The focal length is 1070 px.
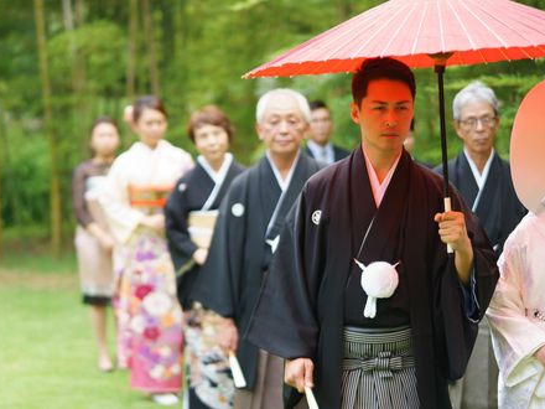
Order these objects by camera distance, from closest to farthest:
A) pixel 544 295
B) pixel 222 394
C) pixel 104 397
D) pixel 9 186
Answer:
pixel 544 295
pixel 222 394
pixel 104 397
pixel 9 186

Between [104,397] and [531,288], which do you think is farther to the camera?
[104,397]

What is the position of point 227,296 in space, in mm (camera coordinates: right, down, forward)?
(-226, 463, 5382)

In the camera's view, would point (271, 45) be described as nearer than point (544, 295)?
No

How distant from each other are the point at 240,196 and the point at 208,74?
29.7 feet

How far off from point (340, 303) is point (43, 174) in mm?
18693

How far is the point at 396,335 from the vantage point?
3684 mm

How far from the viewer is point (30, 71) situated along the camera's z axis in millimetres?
17177

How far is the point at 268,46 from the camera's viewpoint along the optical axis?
13.2m

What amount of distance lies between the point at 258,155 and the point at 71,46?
15.4 ft

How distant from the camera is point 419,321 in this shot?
11.9ft

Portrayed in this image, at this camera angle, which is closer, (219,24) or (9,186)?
(219,24)

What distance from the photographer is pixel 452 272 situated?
11.7 feet

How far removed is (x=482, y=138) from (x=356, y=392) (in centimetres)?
185

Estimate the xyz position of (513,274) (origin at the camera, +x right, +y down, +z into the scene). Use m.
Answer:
(0.84, 0.24, 3.71)

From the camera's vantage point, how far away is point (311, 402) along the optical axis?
3.59 m

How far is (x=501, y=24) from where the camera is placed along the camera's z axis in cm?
320

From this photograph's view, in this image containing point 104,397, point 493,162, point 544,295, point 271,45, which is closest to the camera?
point 544,295

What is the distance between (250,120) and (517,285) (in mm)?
10625

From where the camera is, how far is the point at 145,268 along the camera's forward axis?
7.67 m

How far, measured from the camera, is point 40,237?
1926 centimetres

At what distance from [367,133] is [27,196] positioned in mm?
18686

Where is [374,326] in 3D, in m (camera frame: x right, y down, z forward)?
(0.35, 0.42, 3.67)
